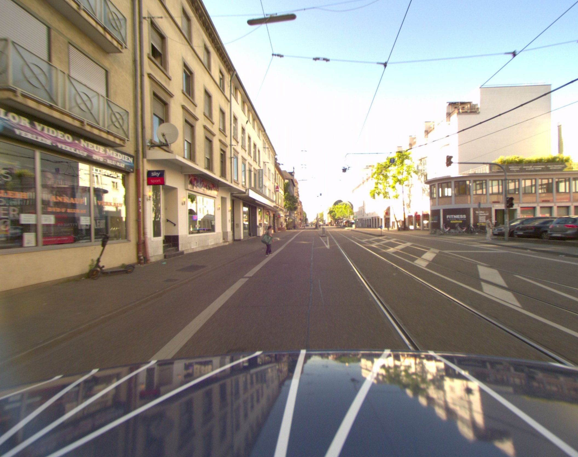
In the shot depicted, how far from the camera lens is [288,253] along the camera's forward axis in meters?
14.6

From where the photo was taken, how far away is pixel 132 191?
8.88m

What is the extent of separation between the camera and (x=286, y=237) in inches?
1184

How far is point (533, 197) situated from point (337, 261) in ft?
94.6

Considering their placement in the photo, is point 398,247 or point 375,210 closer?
point 398,247

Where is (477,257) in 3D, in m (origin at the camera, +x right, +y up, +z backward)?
(9.14, -1.41, -11.51)

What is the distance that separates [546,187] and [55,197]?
46.4 metres

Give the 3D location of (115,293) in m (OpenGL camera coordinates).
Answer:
(-4.18, -1.56, -6.32)

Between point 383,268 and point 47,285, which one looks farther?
point 383,268

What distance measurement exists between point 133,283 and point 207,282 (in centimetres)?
191

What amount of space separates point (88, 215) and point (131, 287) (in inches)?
96.1

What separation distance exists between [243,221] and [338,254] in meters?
11.1

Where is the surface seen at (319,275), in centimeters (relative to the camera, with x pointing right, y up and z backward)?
(104, -157, -835)

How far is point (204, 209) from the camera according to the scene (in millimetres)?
16791

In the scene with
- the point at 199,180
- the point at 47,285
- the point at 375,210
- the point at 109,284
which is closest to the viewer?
the point at 47,285

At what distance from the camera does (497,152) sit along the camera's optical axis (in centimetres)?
3113

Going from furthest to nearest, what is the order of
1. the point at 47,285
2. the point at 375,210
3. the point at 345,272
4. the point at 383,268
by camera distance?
1. the point at 375,210
2. the point at 383,268
3. the point at 345,272
4. the point at 47,285

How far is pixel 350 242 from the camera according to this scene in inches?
861

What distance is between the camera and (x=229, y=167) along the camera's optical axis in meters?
19.1

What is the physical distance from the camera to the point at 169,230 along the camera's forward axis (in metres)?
11.8

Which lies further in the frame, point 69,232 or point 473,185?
point 473,185

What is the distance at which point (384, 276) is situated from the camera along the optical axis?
25.5 ft

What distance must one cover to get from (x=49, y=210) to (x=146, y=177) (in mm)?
3239
